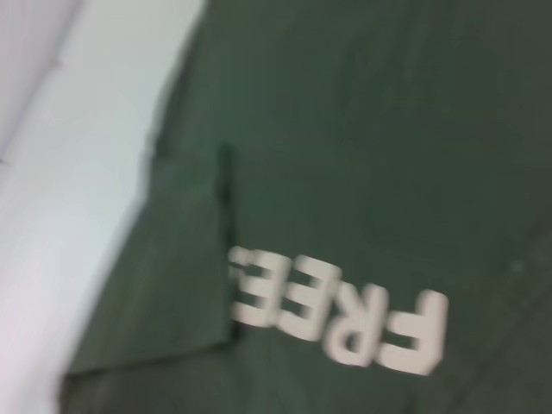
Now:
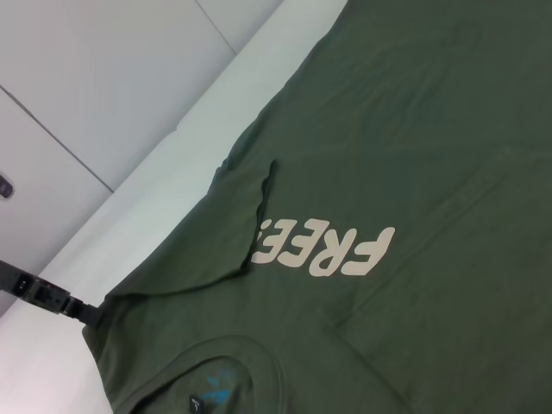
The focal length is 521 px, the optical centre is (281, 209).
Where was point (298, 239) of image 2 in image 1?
[301, 291]
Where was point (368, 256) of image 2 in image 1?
[417, 340]
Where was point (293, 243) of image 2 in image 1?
[295, 298]
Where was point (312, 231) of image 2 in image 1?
[318, 281]
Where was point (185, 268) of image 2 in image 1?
[140, 322]
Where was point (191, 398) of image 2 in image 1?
out of view
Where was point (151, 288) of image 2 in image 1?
[101, 353]
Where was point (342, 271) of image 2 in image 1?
[384, 362]
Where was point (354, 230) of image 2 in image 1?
[382, 290]
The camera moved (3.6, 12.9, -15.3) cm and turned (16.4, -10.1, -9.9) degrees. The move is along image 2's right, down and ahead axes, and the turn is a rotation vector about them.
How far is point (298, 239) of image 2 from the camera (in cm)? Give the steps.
Same point in image 1: (301, 291)
Lens distortion: small
Without the rotation = (301, 291) rotated by (-16.4, 10.1, 9.9) degrees = (371, 470)
Disparity in y = 470 − 239 = 231 px
Pixels from centre = 470 − 209 = 261 px
Depth = (focal length × move down − pixels from centre × move ahead) / disparity = (521 × 12.9 − 261 × (-15.3)) / 231 = (6720.9 − (-3993.3)) / 231 = 10714.2 / 231 = 46.4 cm
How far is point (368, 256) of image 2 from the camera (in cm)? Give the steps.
Same point in image 1: (417, 340)
Lens distortion: small
Without the rotation = (417, 340) rotated by (-16.4, 10.1, 9.9) degrees = (503, 568)
Disparity in y = 568 − 256 = 312 px
Pixels from centre = 568 − 209 = 359 px
Depth = (focal length × move down − pixels from centre × move ahead) / disparity = (521 × 12.9 − 359 × (-15.3)) / 312 = (6720.9 − (-5492.7)) / 312 = 12213.6 / 312 = 39.1 cm
